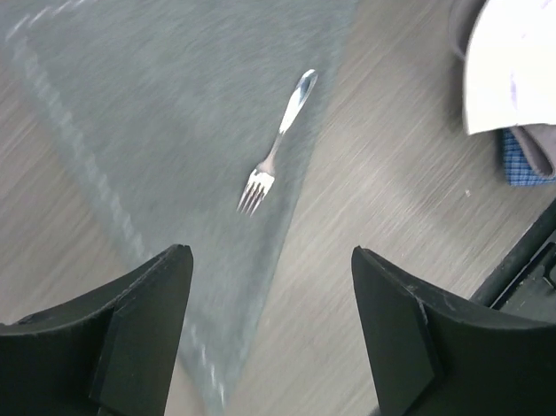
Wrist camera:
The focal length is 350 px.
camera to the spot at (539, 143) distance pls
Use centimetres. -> 37.3 cm
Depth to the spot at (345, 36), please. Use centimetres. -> 38.7 cm
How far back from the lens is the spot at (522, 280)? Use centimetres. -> 43.8 cm
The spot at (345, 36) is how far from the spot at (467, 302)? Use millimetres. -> 370 mm
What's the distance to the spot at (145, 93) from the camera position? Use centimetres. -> 35.5 cm
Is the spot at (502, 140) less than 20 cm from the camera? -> no
